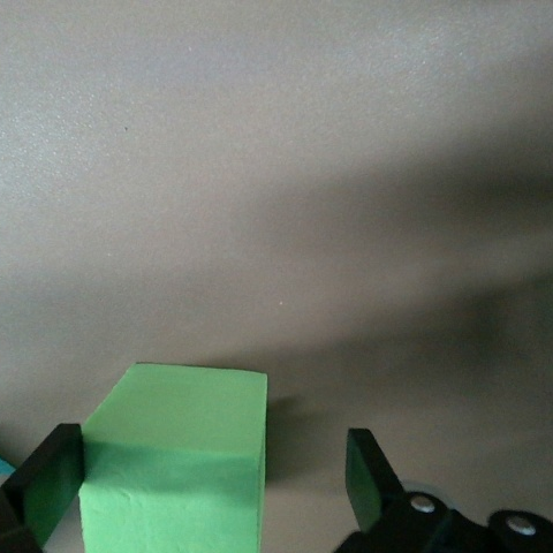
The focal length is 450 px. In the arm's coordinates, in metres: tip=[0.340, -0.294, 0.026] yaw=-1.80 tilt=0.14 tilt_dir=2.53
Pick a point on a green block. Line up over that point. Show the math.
Green block: pixel (176, 462)
Spot straight below the gripper: (216, 450)
Offset right in the image ≈ -0.009 m
Offset up in the image ≈ 0.012 m, after correcting for the viewing angle (in raw pixels, the point is below the landing spot)
Image right, in the arm's axes = (cos(yaw), sin(yaw)) = (cos(-1.80), sin(-1.80)) = (-0.227, -0.974)
Image up, in the arm's axes = (-sin(yaw), cos(yaw)) = (0.974, -0.227)
Move = offset right × image right + offset up × image up = -0.009 × (-0.227, -0.974) + 0.012 × (0.974, -0.227) = (0.014, 0.006) m
Target = tip + move = (0.340, -0.294) + (0.014, 0.006) = (0.354, -0.288) m
Distance to move = √(0.014² + 0.006²) = 0.015 m
Lined up already (within 0.02 m)? 0.015 < 0.02, so yes
